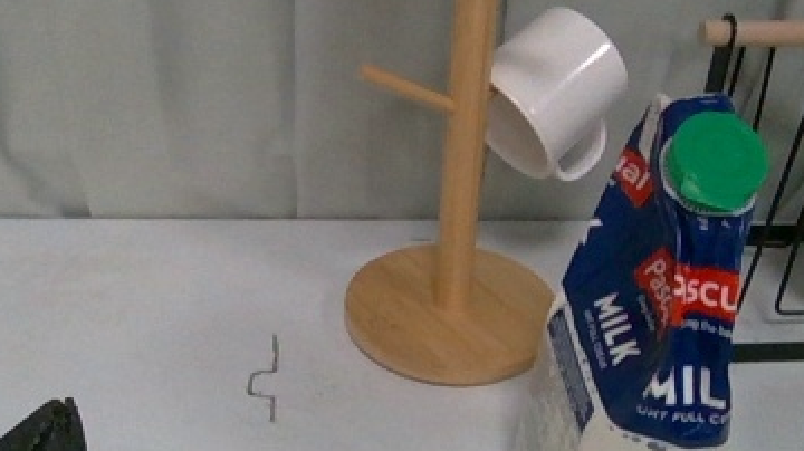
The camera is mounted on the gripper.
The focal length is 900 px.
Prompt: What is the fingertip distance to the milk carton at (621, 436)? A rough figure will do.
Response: roughly 22 cm

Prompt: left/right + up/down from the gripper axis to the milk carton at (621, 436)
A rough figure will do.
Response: right 8 cm and down 14 cm

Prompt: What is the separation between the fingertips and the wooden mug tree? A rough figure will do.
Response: roughly 41 cm

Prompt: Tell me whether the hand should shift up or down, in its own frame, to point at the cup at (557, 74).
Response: down

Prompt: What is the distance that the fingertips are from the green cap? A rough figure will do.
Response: roughly 20 cm

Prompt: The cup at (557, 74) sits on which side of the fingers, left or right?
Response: right

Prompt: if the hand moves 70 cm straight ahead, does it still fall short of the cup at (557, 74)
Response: no

